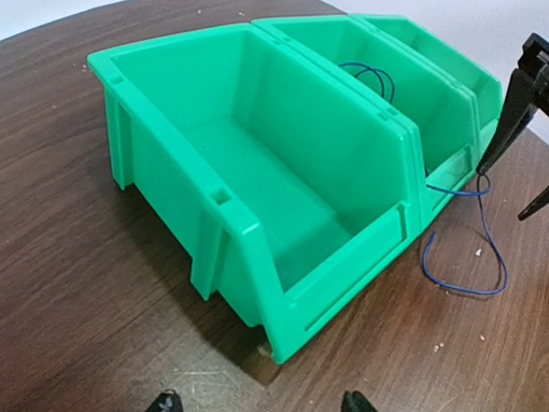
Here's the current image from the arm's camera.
- Depth estimate for the spot at pixel (281, 261), please. Give it in millimetres. Reply in plain English.
- I'd say 209mm.
- camera to the spot at pixel (226, 405) distance pls
Give it in millimetres. Reply in plain English.
- Approximately 151mm.
- Could you estimate how far the spot at pixel (270, 192) is from the camera, in millimetres? Reply in plain English.
- 241mm, roughly.
- What's the distance to the spot at pixel (319, 243) from the camera position, in millimetres? Reply in plain English.
- The depth is 224mm.
- From the camera, how far is the spot at pixel (297, 303), in millimetres? Reply in plain English.
- Roughly 148mm from the viewpoint.
- Estimate the distance that separates the spot at pixel (193, 334) and the spot at pixel (281, 261). Give it in millimetres. Reply in plain English.
- I'd say 67mm.
- Say the depth of the spot at pixel (2, 86). Give it in millimetres. Reply in plain English.
- Close to 256mm.
